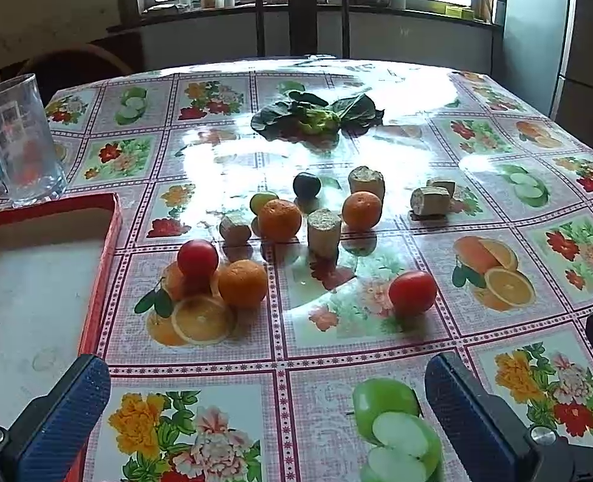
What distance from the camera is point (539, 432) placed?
64 mm

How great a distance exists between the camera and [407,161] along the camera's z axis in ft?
1.424

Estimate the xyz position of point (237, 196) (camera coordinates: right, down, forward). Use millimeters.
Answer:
(-59, -46, 374)

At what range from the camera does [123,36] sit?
1391mm

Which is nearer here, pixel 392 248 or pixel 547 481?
pixel 547 481

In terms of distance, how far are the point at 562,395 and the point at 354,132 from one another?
1.297ft

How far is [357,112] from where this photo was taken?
49.6cm

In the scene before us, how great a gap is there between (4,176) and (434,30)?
181.0cm

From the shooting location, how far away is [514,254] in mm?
309

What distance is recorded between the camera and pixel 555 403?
0.193m

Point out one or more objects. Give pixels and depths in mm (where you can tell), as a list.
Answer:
- tomato (412, 292): 246 mm
- fridge (558, 18)
- clear glass mug (20, 140)
- dark round fruit (306, 185): 359 mm

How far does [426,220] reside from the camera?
34.6 cm

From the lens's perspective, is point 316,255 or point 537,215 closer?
point 316,255

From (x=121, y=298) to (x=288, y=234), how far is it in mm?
144

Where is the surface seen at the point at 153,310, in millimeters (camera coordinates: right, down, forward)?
(-104, 51, 257)

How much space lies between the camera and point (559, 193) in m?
0.362

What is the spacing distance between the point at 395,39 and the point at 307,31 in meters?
0.439

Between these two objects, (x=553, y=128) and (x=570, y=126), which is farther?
(x=570, y=126)
